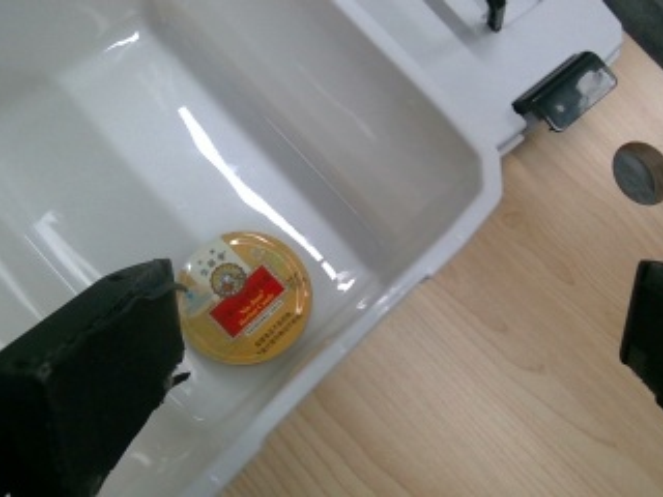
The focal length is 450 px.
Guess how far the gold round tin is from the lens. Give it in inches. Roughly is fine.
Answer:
9
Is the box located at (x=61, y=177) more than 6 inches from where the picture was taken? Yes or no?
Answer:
Yes.
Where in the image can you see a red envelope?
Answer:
Can't see any red envelope.
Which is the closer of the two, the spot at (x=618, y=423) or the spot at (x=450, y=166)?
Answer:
spot at (x=450, y=166)
